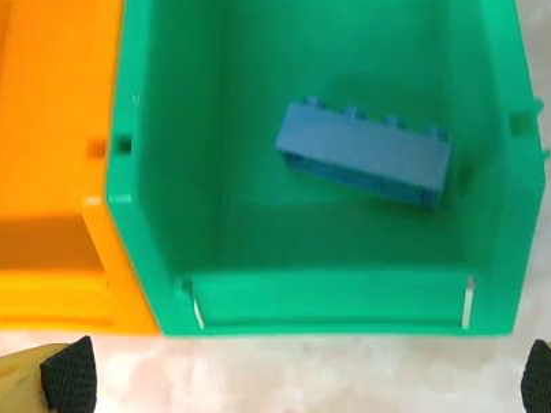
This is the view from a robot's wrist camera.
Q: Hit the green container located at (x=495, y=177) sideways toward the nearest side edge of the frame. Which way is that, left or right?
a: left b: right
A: b
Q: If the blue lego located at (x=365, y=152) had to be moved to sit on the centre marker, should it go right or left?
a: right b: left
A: b
